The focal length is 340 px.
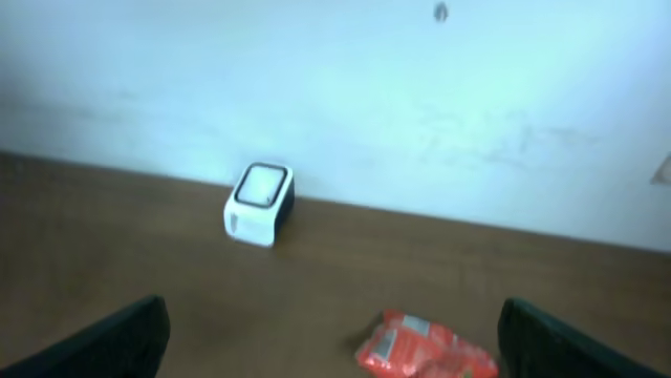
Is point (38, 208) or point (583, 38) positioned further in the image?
point (38, 208)

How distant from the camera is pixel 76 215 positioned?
2.040ft

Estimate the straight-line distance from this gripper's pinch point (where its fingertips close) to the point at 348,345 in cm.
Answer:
37.4

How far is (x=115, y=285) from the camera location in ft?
1.642

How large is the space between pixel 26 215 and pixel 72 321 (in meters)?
0.302

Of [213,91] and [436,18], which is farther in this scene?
[213,91]

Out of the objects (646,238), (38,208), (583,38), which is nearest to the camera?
(583,38)

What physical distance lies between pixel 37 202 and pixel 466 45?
80.8cm

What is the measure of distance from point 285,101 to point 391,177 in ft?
0.740

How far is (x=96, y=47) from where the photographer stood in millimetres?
594

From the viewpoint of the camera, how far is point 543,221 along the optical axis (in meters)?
0.581

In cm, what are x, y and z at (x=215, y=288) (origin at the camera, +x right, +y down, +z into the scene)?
(-17.2, 14.8, 49.8)

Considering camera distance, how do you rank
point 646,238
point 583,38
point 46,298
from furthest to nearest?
point 646,238 → point 46,298 → point 583,38

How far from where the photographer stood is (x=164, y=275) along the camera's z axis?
0.515 meters

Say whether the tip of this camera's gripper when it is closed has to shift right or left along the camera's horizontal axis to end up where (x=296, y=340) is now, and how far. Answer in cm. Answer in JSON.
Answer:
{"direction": "left", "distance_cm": 4.6}

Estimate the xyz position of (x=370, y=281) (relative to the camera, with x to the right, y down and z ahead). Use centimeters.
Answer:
(5.7, 14.1, 51.0)

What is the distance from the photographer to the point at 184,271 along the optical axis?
1.716 ft

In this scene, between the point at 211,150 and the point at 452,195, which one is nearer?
the point at 452,195

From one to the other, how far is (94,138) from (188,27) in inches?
14.23

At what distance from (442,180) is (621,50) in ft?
0.924

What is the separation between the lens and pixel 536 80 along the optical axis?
45.5 centimetres

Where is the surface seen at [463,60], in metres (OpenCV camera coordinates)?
(0.179, -0.173, 0.461)

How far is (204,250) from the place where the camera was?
558mm

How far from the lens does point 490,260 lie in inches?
21.43

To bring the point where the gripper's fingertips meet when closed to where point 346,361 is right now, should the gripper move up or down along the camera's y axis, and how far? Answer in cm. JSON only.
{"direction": "down", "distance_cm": 17.7}

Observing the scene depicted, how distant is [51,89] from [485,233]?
2.868ft

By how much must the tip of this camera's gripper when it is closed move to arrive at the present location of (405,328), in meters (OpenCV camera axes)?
(0.086, 0.131, 0.307)
